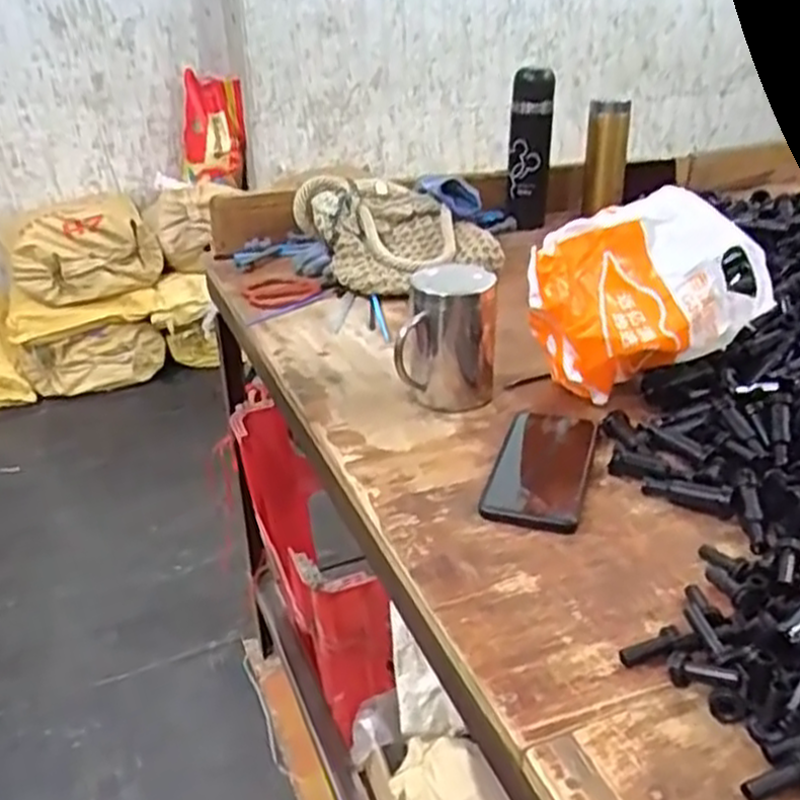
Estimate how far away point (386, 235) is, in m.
1.01
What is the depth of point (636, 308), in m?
0.68
